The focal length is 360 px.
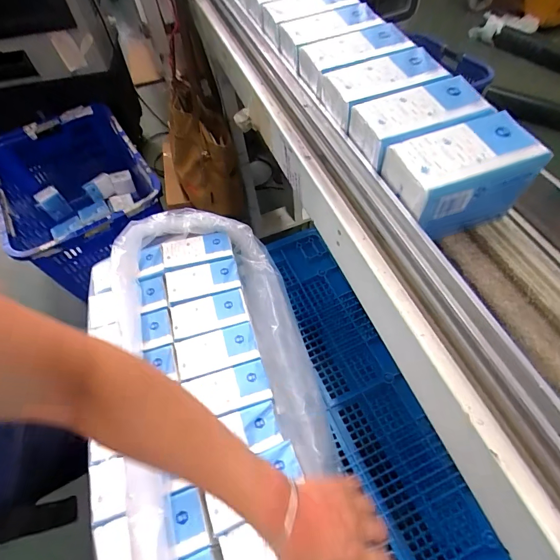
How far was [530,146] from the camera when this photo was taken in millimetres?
312

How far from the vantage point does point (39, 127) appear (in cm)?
147.6

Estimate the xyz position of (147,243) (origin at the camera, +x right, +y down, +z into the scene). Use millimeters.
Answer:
(-228, -63, 619)

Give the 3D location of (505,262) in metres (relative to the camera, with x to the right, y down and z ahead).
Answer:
(0.220, -0.017, 0.350)

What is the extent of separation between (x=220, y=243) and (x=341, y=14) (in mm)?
380

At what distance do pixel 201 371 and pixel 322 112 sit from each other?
1.245 feet

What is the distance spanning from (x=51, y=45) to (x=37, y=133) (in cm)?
34.5

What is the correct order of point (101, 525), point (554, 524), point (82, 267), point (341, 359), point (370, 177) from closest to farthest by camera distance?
point (554, 524), point (370, 177), point (101, 525), point (341, 359), point (82, 267)

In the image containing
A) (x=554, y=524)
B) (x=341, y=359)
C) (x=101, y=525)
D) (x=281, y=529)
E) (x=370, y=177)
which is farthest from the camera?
(x=341, y=359)

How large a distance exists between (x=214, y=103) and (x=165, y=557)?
3.473 ft

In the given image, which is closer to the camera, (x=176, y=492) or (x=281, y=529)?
(x=281, y=529)

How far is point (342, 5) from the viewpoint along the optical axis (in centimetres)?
48.7

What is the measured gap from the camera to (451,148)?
315mm

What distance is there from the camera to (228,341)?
54.2 centimetres

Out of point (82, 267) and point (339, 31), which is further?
point (82, 267)

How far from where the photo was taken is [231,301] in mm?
579

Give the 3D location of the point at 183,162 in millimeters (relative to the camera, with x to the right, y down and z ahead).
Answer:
(-282, -345, 1051)

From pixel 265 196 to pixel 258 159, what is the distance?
23.3cm

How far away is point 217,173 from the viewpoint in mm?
1011

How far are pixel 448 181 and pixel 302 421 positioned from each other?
0.369 m

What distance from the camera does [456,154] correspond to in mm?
312

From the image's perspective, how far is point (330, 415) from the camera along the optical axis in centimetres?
64.7
